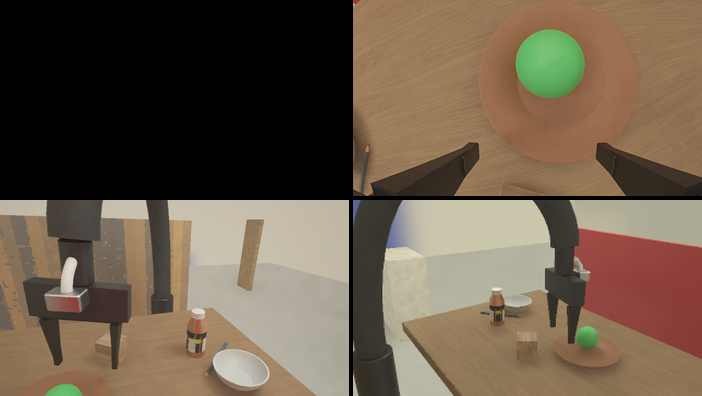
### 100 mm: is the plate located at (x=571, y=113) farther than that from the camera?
yes

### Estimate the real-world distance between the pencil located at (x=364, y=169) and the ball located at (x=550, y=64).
about 282 mm

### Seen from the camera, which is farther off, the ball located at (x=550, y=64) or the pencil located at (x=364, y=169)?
the pencil

